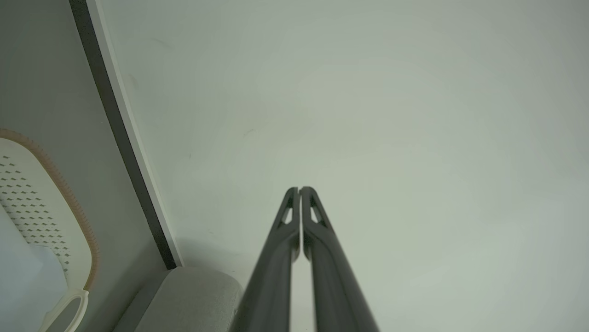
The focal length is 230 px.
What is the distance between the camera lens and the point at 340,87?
0.55m

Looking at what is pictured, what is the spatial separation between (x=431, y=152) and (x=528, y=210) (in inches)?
16.72

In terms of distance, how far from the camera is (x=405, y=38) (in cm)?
49.3

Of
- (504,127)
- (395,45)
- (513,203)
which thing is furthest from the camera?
(513,203)

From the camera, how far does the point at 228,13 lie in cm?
47.6

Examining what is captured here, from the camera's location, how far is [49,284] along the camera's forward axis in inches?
13.66

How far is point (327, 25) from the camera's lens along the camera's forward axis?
1.592 ft

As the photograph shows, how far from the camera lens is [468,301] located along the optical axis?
0.93m

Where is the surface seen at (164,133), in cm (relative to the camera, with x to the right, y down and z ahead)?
(-35.8, -11.3, 60.8)

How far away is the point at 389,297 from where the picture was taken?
0.93 meters

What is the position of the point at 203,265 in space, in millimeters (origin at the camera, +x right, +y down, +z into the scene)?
(-354, 353, 861)

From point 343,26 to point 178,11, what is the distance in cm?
36.3

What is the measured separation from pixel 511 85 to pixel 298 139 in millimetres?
546

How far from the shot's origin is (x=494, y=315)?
38.24 inches

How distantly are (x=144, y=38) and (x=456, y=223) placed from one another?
1.03 m

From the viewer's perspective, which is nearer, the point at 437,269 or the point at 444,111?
the point at 444,111

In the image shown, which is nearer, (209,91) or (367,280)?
(209,91)

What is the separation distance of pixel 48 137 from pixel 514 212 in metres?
1.27

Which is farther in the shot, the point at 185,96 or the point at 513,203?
the point at 513,203

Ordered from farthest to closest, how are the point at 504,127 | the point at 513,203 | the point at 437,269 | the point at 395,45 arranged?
the point at 437,269, the point at 513,203, the point at 504,127, the point at 395,45

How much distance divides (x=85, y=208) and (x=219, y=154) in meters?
0.34

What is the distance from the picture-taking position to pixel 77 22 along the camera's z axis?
474 millimetres

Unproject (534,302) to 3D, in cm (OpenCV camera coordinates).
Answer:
(107.1, 57.4, 93.1)
